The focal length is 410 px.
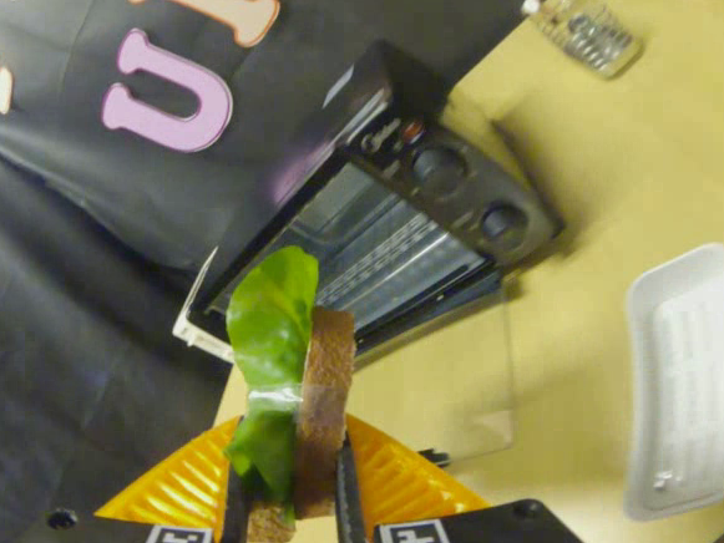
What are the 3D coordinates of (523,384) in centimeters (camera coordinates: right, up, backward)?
(13.4, -10.3, -30.1)

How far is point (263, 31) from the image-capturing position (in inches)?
22.72

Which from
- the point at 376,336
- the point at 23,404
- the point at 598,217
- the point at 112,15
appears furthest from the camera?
the point at 23,404

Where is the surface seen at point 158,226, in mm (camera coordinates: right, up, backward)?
(-541, 139, -992)

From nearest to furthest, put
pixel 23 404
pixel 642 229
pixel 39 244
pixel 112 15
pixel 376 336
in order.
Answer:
pixel 642 229 < pixel 376 336 < pixel 112 15 < pixel 23 404 < pixel 39 244

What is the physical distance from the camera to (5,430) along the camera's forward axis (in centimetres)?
65.4

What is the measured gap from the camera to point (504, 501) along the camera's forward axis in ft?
0.806

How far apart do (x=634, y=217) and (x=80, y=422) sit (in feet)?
3.814

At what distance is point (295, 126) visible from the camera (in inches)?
29.29

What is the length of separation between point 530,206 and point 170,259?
1010mm

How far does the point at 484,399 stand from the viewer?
324mm

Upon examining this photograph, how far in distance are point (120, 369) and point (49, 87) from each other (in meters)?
0.847

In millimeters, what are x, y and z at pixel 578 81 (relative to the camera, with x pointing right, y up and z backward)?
(280, 258, -397)

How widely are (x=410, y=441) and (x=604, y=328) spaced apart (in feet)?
0.697

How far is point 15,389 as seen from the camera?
0.713 meters

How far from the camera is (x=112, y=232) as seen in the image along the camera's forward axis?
98.9cm

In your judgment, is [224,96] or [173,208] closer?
[224,96]

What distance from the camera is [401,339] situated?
457 mm

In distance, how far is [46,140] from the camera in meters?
0.787

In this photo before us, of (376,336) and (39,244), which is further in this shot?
(39,244)

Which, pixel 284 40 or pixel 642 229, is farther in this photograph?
pixel 284 40

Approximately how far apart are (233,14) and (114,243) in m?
0.769

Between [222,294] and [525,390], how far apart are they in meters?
0.301
